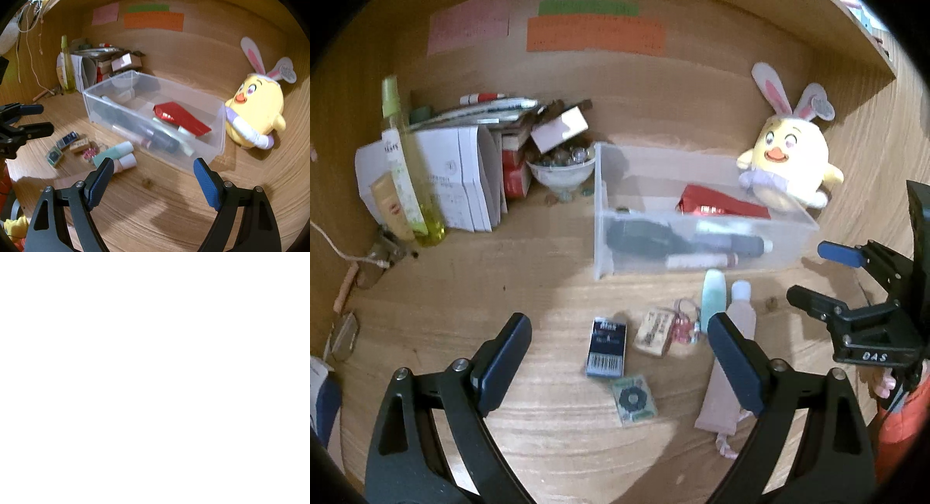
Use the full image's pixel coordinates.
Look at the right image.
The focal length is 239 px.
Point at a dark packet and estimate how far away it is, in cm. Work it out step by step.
Pixel: (607, 347)
Edge pixels: (588, 346), (625, 350)
Size in the image = √((625 − 588)² + (350 − 346)²) = 37 px
Actual size ≈ 2.7 cm
Distance = focal length × actual size / size in the image = 239 × 2.7 / 37 = 17.4 cm
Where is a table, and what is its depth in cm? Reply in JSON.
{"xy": [446, 279], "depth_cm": 20.5}
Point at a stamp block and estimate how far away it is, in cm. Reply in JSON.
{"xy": [655, 336], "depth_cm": 17.4}
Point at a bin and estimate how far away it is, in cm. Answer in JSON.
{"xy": [698, 233], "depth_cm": 20.0}
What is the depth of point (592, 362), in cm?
16.1
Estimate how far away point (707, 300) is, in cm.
20.7
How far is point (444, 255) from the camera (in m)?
0.229
